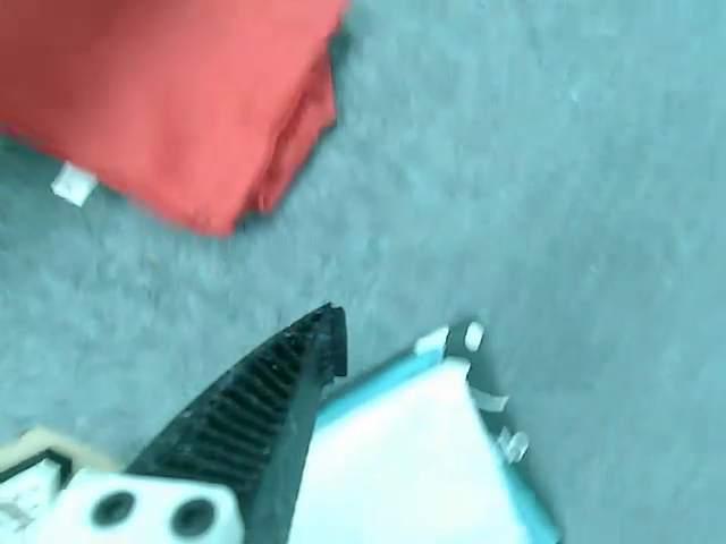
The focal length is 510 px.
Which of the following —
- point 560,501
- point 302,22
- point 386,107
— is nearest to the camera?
point 302,22

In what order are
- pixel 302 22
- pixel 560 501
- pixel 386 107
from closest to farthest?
pixel 302 22 < pixel 386 107 < pixel 560 501

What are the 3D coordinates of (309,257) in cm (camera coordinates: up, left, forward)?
(0.4, 2.8, 29.8)

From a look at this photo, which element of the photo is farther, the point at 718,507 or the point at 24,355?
the point at 718,507

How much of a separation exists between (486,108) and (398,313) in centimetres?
13.5

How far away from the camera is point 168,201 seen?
261 mm

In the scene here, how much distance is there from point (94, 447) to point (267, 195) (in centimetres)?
16.9

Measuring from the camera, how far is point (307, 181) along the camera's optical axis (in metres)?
0.29

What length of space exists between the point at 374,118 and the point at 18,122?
181 millimetres

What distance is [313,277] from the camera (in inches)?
11.82

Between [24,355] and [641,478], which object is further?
[641,478]

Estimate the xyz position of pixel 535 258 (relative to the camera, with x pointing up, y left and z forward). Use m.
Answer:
(0.003, -0.115, 0.333)

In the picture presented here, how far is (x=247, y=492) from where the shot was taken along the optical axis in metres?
0.08

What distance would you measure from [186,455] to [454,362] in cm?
24.5

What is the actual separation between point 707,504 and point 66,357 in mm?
462

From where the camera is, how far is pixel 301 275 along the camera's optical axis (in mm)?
298

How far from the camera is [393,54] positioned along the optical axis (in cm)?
29.4

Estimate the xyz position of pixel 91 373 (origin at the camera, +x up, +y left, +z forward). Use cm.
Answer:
(-5.9, 14.4, 28.0)

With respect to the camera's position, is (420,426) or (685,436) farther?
(685,436)

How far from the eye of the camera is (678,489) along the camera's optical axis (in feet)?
1.26

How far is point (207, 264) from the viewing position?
0.937ft

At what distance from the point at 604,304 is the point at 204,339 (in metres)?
0.26

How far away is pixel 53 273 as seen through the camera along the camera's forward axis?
269mm
